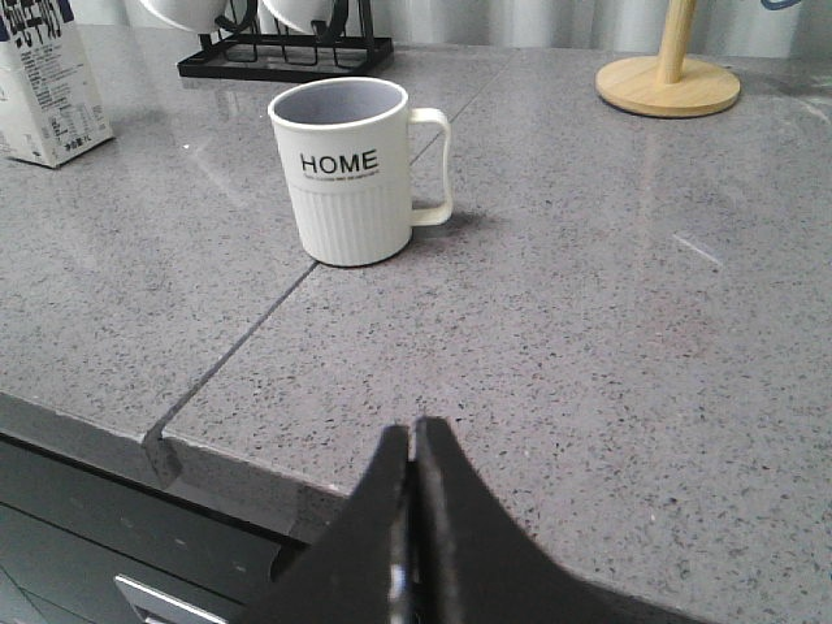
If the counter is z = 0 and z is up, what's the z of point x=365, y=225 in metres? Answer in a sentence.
Its height is 0.032 m.
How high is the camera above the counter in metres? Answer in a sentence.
It's 0.232 m up.
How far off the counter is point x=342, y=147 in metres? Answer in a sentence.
Its height is 0.085 m.
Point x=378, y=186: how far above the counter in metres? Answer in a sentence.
Its height is 0.056 m.
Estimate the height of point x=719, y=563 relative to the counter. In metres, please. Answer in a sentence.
It's 0.000 m up.
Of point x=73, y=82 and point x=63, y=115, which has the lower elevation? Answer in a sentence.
Point x=63, y=115 is lower.
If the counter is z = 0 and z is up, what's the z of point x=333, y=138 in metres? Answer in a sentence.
Its height is 0.092 m.
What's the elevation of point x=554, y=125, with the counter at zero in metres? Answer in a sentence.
Its height is 0.000 m.
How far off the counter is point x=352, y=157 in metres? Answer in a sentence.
It's 0.078 m up.
